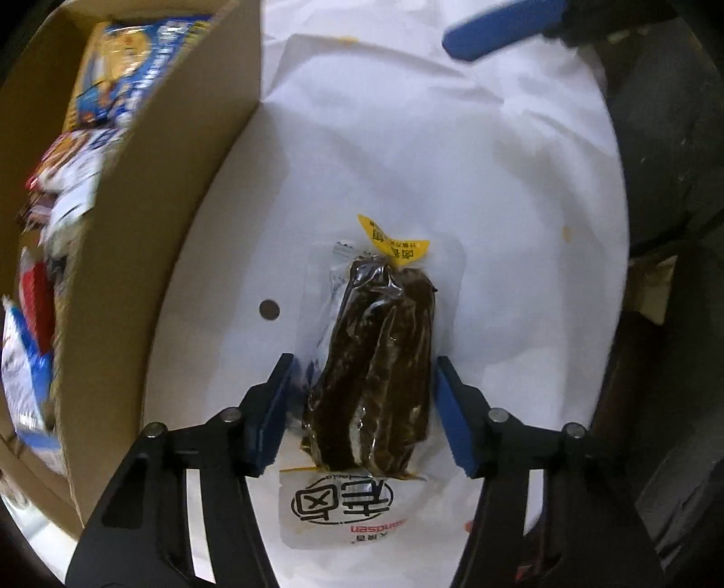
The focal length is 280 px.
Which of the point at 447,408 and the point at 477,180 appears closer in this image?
the point at 447,408

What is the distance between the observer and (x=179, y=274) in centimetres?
12.0

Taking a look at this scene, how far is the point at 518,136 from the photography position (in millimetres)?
123

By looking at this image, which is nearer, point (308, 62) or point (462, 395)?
point (462, 395)

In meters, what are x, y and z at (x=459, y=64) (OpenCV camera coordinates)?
(0.059, -0.137, 0.121)

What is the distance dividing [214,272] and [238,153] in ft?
0.206

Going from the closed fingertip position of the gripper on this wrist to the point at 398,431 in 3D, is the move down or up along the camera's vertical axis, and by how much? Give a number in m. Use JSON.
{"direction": "down", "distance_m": 0.018}

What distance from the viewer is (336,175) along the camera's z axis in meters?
0.122

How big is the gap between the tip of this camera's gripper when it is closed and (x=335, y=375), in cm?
3.4

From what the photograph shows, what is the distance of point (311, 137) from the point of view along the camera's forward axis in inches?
4.83

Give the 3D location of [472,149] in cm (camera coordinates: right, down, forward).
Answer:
(5.6, -7.2, 12.3)

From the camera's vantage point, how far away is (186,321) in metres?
0.120

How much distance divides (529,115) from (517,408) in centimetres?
17.0

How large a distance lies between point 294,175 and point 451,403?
11.8 cm

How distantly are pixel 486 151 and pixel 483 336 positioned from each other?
95mm

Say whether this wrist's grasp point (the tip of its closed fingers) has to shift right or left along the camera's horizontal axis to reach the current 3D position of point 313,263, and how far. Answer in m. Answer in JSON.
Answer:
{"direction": "left", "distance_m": 0.022}

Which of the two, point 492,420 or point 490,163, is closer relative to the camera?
point 492,420

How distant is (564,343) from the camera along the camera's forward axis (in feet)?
0.396

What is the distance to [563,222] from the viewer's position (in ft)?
0.395

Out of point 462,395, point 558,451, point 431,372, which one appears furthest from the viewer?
point 431,372

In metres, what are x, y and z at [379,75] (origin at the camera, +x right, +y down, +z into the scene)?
(0.009, -0.119, 0.121)

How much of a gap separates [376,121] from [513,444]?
0.148m

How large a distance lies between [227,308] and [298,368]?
0.045 m

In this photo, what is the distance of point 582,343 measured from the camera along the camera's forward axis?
0.121 metres

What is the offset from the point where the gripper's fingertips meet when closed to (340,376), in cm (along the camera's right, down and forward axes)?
(-0.8, -0.3, -3.2)

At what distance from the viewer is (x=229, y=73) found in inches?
2.90

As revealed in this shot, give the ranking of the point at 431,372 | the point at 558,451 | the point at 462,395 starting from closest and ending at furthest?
the point at 558,451 < the point at 462,395 < the point at 431,372
